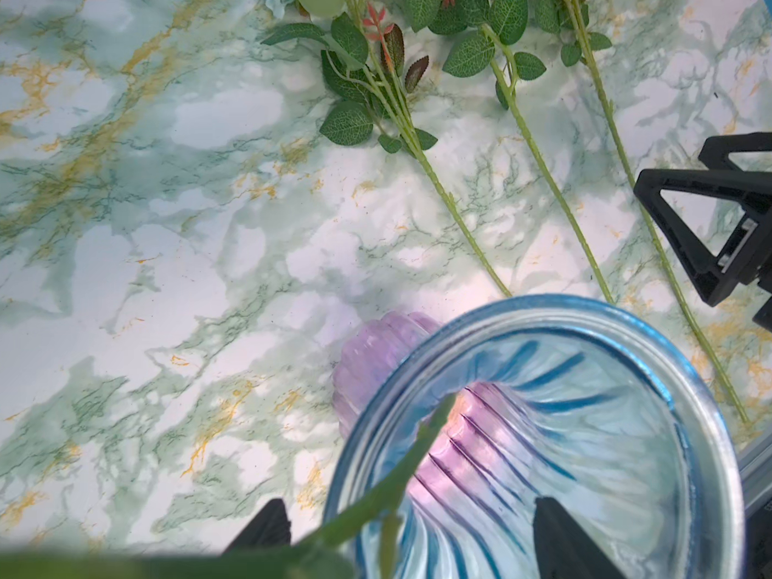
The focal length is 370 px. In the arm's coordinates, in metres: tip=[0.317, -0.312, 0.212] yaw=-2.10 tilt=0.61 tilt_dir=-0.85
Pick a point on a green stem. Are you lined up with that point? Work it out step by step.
Green stem: at (722, 376)
Spot straight below the gripper: (351, 407)
Offset right in the image ≈ 0.357 m
Offset up in the image ≈ 0.015 m
Image right, in the arm's axes = (cos(yaw), sin(yaw)) = (cos(-2.10), sin(-2.10)) = (-0.505, -0.863)
Image up, in the arm's axes = (-sin(yaw), cos(yaw)) = (0.863, -0.505)
Move = offset right * image right + offset up * image up = 0.357 * (-0.505, -0.863) + 0.015 * (0.863, -0.505) = (-0.167, -0.316) m
Target = tip + move = (0.317, -0.312) + (-0.167, -0.316) = (0.150, -0.628) m
Distance to move = sqrt((-0.167)^2 + (-0.316)^2) = 0.357 m
Lined up (within 0.02 m)? 0.357 >= 0.02, so no
